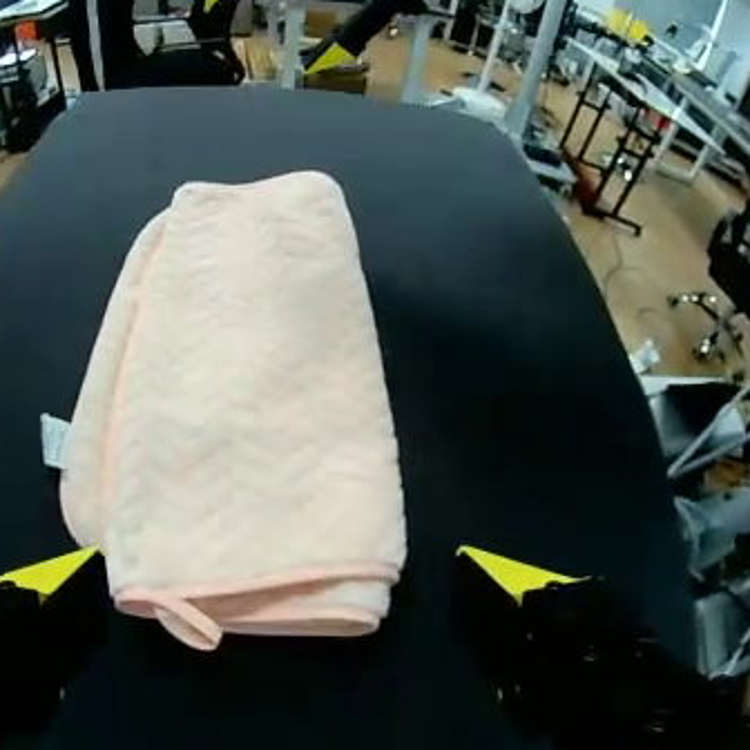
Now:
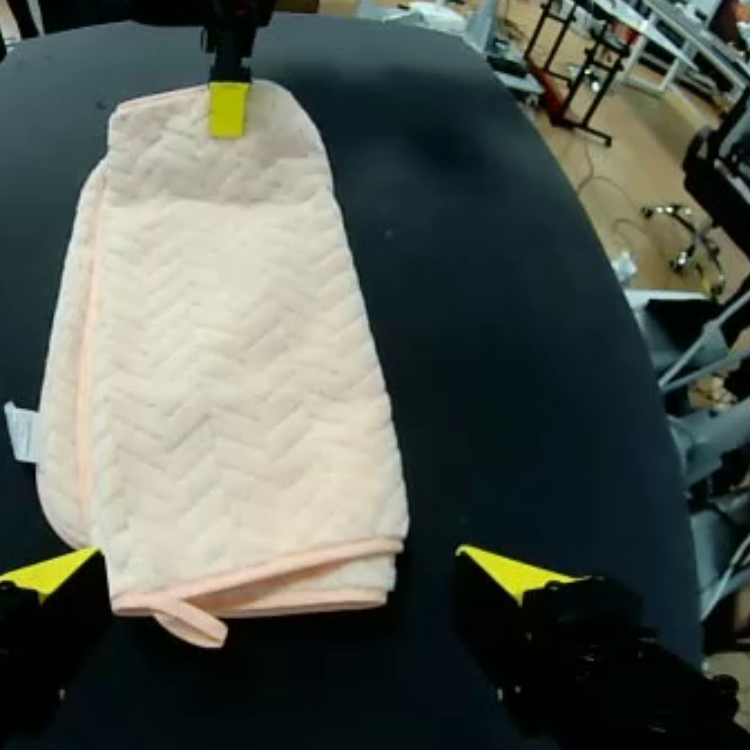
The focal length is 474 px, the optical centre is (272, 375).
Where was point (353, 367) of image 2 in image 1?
[367, 411]
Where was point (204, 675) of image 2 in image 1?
[202, 681]
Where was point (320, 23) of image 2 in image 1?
[366, 104]
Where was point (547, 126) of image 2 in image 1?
[579, 215]
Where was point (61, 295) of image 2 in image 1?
[104, 326]
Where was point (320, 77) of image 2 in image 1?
[359, 153]
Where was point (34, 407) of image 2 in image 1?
[68, 419]
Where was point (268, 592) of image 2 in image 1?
[268, 603]
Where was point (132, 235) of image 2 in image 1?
[177, 280]
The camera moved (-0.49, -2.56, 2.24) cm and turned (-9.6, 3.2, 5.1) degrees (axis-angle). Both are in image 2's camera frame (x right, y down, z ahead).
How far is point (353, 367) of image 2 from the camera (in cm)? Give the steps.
In image 1: (367, 411)
Lens distortion: small
Without the rotation = (367, 411) rotated by (9.6, -3.2, -5.1) degrees = (339, 324)
Disparity in y = 324 - 367 = -43 px
Pixels from centre = 324 - 375 = -51 px
Depth = (focal length * move down - pixels from centre * move ahead) / disparity = (474 * (-2.56) - (-51) * 2.24) / (-43) = (-1213.44 - (-114.24)) / (-43) = -1099.2 / (-43) = 25.6 cm
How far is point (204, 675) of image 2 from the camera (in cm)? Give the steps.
In image 1: (202, 681)
Lens distortion: too large to triangulate
Depth by eye: about 21.0 cm
